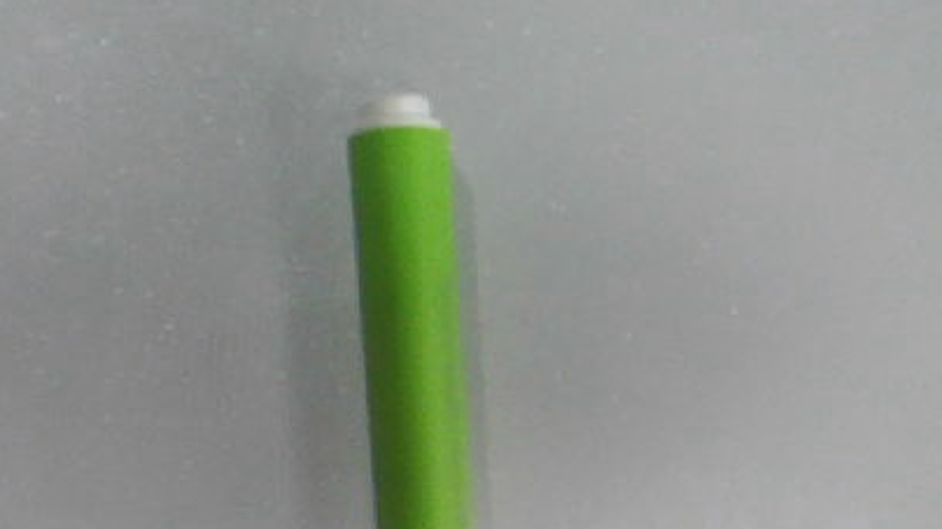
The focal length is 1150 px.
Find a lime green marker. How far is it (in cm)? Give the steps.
Position in the image: (402, 150)
Opposite edges: (377, 515), (472, 508)
Size in the image = sqrt((472 - 377)^2 + (515 - 508)^2) = 95 px
True size: about 1.5 cm
Distance from the camera = focal length * true size / size in the image = 1150 * 1.5 / 95 = 18.2 cm
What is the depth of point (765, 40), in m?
0.185
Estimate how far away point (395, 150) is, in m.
0.171
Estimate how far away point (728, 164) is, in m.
0.186
